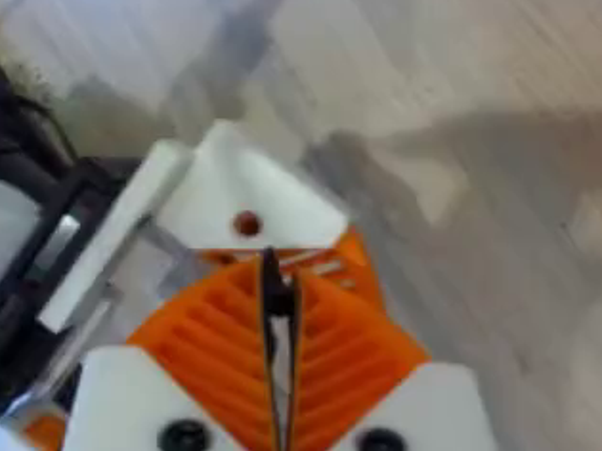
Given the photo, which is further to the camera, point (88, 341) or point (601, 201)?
point (601, 201)

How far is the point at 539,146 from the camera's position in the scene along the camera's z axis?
36.8 cm

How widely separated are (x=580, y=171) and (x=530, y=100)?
0.044 meters

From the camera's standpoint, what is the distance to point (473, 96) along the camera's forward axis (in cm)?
37.3

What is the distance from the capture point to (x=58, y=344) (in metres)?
0.248

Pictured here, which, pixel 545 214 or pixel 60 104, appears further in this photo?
pixel 60 104

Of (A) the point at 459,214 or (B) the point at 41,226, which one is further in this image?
(A) the point at 459,214

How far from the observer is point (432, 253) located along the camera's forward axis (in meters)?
0.386

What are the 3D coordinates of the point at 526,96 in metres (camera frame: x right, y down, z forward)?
(0.115, -0.066, 0.367)

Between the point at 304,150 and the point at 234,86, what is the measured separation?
0.177ft

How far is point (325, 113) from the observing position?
39.0 centimetres

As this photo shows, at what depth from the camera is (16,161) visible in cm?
24.2

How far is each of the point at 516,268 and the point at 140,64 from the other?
0.791 ft

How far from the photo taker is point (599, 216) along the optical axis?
36.6cm

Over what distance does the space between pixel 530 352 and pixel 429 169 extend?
4.47 inches

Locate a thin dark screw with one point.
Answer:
(274,300)

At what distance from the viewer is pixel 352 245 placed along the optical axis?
229 millimetres

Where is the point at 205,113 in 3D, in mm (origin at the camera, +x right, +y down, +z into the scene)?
(-55, -64, 404)
